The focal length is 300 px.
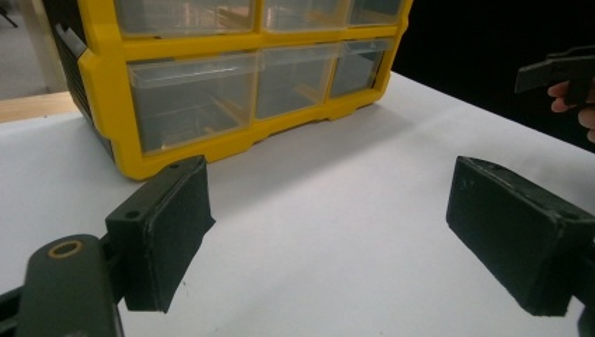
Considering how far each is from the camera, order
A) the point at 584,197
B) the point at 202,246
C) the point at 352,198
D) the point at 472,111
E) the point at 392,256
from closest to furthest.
the point at 202,246
the point at 392,256
the point at 352,198
the point at 584,197
the point at 472,111

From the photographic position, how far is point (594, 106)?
319mm

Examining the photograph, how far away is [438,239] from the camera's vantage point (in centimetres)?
27.2

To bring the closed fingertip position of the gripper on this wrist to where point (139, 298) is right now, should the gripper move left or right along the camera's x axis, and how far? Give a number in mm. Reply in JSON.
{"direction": "left", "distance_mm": 48}

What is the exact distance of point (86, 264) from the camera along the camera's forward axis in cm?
5.8

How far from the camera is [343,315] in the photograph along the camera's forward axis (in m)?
0.202

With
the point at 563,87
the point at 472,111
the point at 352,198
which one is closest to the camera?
the point at 352,198

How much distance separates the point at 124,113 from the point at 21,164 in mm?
132

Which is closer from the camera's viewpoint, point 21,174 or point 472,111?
point 21,174

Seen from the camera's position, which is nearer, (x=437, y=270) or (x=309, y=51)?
(x=437, y=270)

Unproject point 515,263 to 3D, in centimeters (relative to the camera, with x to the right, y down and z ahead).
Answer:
(5.5, 2.4, 7.5)

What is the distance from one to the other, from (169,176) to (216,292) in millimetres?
140

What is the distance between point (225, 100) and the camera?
0.286 meters

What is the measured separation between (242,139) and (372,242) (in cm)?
16.5

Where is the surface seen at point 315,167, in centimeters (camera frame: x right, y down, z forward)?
(2.1, 0.0, 33.0)

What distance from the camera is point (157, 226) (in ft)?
0.228

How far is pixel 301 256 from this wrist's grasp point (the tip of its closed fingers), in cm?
13.8

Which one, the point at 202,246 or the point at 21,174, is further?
the point at 21,174

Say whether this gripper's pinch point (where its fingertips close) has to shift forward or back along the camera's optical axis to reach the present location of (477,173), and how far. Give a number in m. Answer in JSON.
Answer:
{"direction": "back", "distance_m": 0.025}

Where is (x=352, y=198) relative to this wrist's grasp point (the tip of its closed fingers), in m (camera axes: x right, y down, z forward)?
(0.045, 0.024, 0.187)

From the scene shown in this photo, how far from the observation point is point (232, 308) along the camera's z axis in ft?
0.638

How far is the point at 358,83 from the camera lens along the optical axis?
444mm

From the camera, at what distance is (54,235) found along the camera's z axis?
0.707 ft

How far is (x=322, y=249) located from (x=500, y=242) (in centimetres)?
17.4

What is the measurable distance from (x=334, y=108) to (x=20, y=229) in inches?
13.47

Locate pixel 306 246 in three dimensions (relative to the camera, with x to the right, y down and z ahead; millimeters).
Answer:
(9, 63, 244)

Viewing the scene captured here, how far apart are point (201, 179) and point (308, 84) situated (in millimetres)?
294
